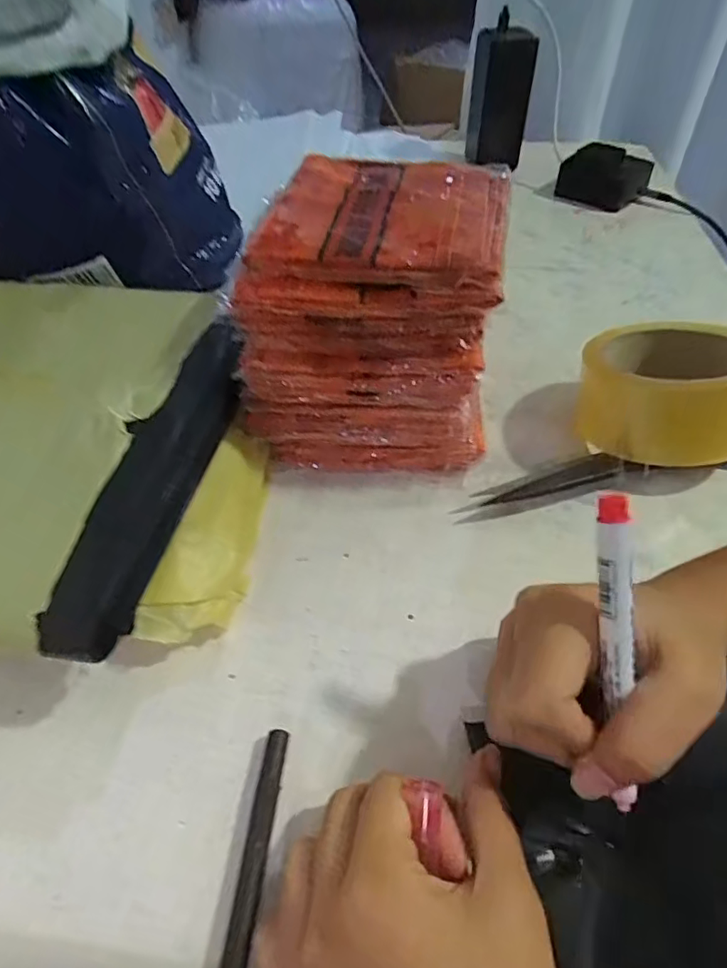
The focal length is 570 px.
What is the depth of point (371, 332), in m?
0.28
